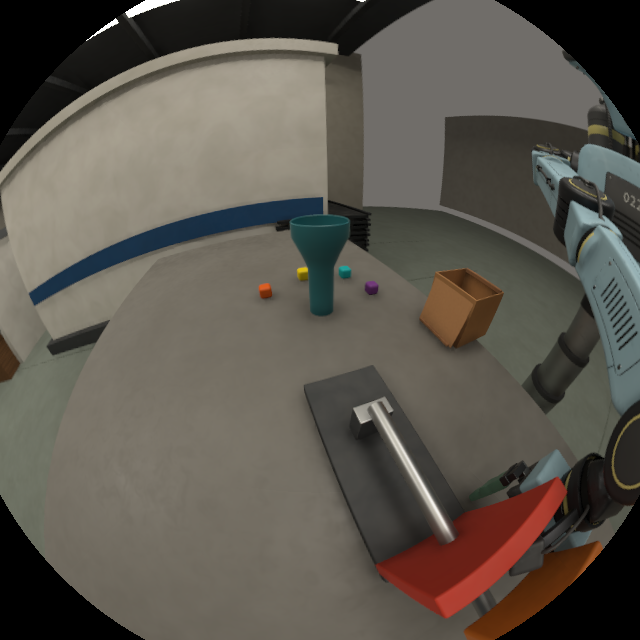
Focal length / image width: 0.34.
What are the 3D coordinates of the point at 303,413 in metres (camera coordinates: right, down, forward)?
(-0.025, 0.139, 0.306)

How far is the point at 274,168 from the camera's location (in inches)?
60.31

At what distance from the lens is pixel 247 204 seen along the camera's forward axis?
5.412ft

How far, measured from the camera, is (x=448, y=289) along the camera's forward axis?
0.389 meters

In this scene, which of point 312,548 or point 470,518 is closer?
point 470,518

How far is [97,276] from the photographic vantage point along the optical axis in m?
1.388

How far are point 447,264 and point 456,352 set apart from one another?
10.551 feet

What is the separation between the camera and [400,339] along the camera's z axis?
1.408 feet

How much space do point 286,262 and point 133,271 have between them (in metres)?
1.891

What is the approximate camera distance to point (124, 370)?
352 millimetres

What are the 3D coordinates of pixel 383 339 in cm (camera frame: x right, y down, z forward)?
(12.9, 3.9, 43.1)

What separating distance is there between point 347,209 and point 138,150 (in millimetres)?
2229

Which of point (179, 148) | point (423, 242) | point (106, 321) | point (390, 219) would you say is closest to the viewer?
point (179, 148)

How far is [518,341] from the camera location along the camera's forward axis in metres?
1.541

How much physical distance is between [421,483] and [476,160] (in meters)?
13.756

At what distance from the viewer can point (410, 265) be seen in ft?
9.353

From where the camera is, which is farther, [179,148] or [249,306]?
[179,148]

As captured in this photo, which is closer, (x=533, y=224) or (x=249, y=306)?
(x=249, y=306)

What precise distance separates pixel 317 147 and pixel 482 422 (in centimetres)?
211.2

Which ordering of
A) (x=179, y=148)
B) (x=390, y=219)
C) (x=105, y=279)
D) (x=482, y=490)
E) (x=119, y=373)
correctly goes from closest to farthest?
1. (x=482, y=490)
2. (x=119, y=373)
3. (x=179, y=148)
4. (x=105, y=279)
5. (x=390, y=219)

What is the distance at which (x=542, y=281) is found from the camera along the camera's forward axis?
274.7 cm

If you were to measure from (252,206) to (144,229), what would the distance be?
3.392 feet

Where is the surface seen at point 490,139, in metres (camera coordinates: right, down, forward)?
(8.452, -8.948, 5.807)
